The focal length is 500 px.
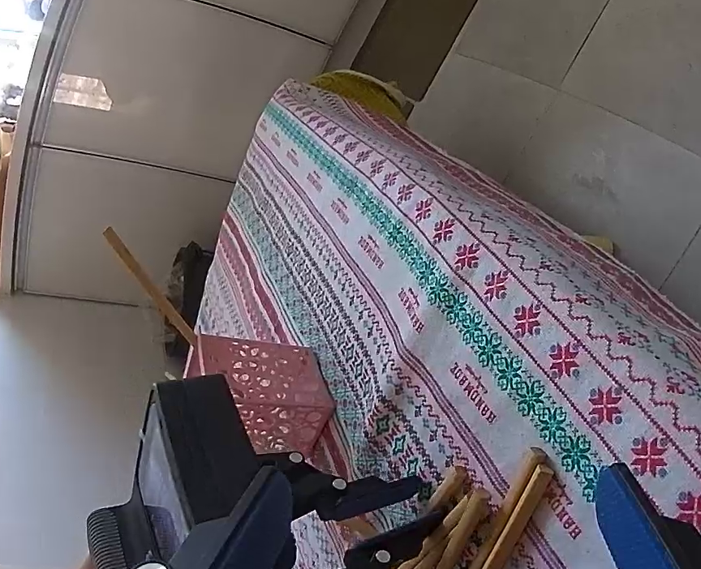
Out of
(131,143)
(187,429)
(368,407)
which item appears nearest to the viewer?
(187,429)

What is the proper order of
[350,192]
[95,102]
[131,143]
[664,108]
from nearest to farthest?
1. [350,192]
2. [664,108]
3. [95,102]
4. [131,143]

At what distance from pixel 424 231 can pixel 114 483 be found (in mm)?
810

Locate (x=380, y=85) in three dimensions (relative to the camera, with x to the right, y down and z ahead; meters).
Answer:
(0.033, -0.292, 0.694)

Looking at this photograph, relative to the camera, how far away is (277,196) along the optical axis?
536 millimetres

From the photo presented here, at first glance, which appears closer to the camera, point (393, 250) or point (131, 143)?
point (393, 250)

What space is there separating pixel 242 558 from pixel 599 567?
0.150m

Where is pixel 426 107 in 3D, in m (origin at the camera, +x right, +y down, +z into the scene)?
(0.129, -0.333, 0.888)

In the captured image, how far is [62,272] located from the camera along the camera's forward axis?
116.1cm

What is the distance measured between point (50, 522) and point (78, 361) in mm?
439

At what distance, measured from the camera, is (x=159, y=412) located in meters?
0.171

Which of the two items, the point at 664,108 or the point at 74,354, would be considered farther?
the point at 74,354

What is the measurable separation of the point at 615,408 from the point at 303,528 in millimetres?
310

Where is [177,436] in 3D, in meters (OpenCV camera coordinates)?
(-0.062, 0.050, 0.162)

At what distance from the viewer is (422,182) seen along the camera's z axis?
1.053 ft

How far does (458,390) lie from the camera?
0.249 metres

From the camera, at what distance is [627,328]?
179 mm

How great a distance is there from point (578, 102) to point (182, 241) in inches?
39.37

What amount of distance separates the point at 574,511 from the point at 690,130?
18.30 inches

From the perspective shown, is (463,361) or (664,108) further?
(664,108)

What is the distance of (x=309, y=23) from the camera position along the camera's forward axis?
1072mm

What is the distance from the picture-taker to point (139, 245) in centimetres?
121.5

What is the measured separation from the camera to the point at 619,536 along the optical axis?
0.081 metres
